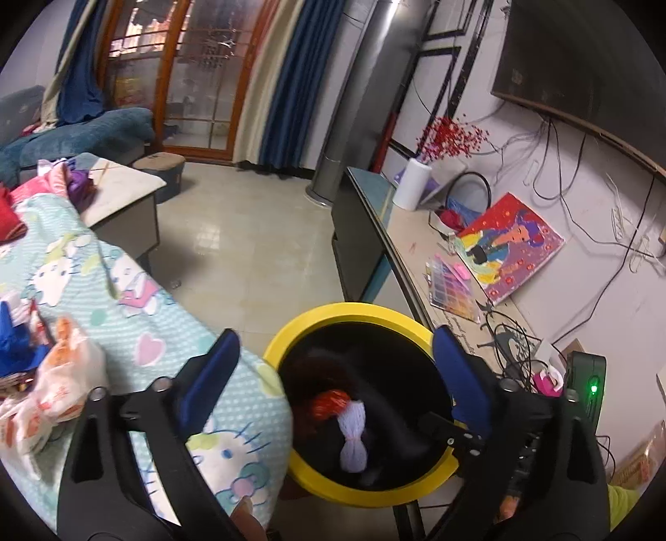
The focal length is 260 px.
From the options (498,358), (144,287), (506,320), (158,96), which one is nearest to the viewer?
(144,287)

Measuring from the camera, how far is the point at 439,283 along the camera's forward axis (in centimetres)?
58.3

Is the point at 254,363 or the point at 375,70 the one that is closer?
the point at 254,363

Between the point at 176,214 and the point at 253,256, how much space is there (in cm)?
56.9

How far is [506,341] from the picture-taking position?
1.693 feet

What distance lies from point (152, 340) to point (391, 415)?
1.258 ft

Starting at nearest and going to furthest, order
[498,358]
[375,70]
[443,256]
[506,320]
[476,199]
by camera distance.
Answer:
[498,358], [506,320], [443,256], [476,199], [375,70]

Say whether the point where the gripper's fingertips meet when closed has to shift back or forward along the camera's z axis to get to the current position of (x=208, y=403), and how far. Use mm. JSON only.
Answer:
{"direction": "back", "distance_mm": 59}

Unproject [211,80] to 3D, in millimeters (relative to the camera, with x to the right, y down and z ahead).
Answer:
(-1038, -1586, 1589)

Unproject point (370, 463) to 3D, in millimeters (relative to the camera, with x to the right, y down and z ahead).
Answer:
(67, 351, 349)

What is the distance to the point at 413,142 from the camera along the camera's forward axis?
55.03 inches

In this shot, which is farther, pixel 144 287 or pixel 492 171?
pixel 492 171

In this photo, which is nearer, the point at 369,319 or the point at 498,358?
the point at 369,319

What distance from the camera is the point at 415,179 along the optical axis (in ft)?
2.943

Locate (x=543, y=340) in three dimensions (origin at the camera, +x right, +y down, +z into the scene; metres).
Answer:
(0.552, 0.198, 0.479)

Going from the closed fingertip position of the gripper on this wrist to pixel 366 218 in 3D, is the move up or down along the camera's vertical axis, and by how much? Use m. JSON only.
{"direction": "up", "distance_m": 0.200}

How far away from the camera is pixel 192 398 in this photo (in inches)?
2.44

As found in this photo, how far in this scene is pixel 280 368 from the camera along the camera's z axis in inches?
10.66

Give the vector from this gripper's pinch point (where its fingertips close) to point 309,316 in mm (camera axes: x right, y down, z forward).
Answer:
(-29, 31, 193)

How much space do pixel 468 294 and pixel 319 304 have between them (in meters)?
0.630

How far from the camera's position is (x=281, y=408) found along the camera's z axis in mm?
177

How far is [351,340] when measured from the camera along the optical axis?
0.376 meters

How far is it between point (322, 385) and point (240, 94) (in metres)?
2.176

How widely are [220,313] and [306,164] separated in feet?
5.040

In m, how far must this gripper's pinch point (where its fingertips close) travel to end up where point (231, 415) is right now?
0.107

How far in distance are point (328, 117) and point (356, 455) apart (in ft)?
6.812

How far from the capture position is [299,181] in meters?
2.030
